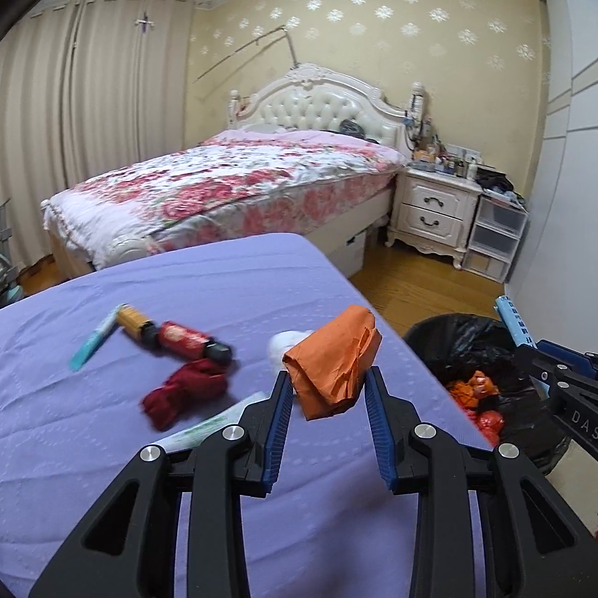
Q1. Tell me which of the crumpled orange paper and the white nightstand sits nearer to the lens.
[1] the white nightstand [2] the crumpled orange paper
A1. [2] the crumpled orange paper

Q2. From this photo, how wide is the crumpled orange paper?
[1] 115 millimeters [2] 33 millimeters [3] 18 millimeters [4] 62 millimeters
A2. [2] 33 millimeters

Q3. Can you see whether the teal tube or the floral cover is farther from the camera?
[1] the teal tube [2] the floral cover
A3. [2] the floral cover

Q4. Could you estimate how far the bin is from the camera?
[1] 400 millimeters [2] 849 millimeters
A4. [1] 400 millimeters

